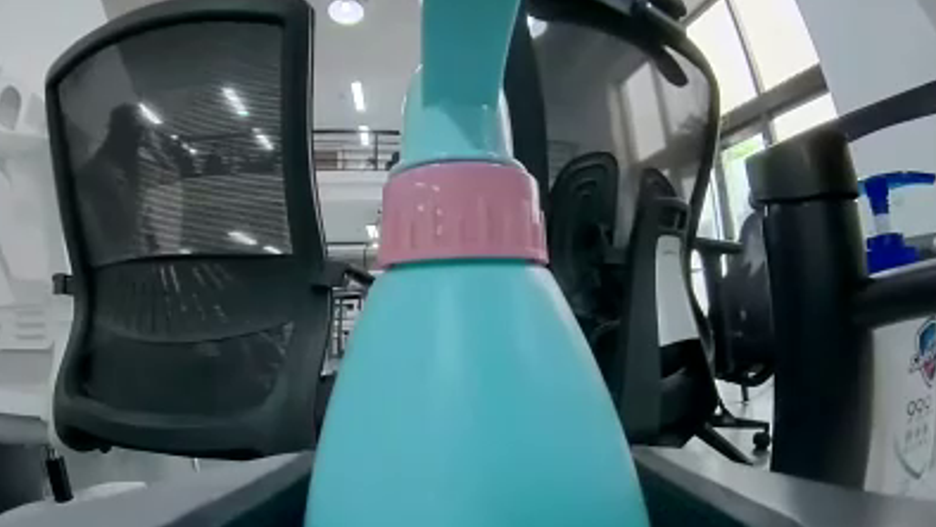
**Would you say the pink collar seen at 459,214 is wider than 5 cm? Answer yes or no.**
No.

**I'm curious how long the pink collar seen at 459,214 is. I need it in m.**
About 0.041 m.

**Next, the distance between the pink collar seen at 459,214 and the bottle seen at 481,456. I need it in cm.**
About 5.4 cm apart.

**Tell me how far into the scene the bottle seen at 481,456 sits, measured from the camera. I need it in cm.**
6.8 cm, roughly.

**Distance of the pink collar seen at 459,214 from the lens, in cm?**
Estimated at 8.3 cm.

